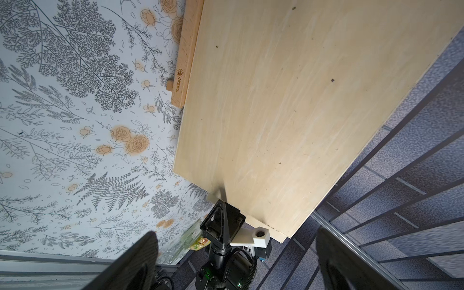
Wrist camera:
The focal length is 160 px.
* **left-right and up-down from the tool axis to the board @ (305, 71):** right 9.6 cm; up 7.0 cm
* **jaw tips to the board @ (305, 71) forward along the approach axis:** 17.6 cm
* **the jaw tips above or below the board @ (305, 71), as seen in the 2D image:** below
